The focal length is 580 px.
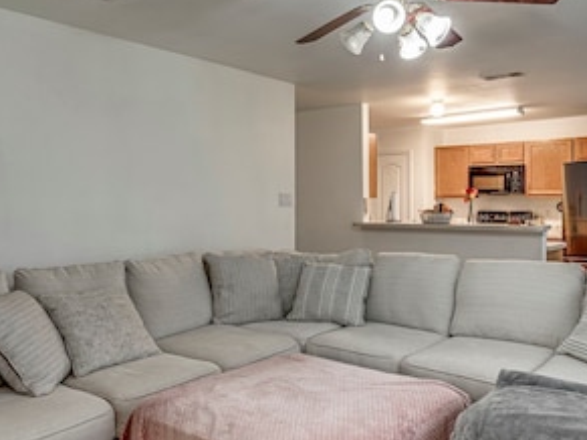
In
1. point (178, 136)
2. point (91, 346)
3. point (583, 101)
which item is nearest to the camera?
point (91, 346)

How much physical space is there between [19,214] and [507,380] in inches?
109

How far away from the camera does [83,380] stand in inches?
108

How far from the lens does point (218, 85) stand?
4.60m

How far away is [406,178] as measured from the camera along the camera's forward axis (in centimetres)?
834

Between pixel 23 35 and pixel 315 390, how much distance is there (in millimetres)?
2623

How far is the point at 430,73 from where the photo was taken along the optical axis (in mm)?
4825

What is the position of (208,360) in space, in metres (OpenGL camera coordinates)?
(-0.45, -0.74, -3.10)

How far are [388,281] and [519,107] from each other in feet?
11.4

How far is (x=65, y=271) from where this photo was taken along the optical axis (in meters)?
3.28

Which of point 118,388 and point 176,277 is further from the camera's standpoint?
point 176,277

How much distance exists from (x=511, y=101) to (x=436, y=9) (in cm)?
329

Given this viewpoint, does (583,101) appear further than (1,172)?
Yes

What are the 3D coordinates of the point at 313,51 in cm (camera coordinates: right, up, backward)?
(15, 121, -410)

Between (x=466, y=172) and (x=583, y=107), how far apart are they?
188cm

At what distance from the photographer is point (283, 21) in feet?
11.2

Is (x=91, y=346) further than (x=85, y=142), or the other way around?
(x=85, y=142)

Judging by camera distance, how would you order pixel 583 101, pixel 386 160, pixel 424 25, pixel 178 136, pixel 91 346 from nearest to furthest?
pixel 424 25 → pixel 91 346 → pixel 178 136 → pixel 583 101 → pixel 386 160

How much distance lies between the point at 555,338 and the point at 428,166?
528 cm

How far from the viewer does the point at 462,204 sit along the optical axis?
8317mm

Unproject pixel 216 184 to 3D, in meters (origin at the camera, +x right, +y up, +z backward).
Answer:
(-0.61, 0.29, -4.61)

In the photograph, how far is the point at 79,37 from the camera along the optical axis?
366 centimetres

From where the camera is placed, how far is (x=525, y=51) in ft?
13.4
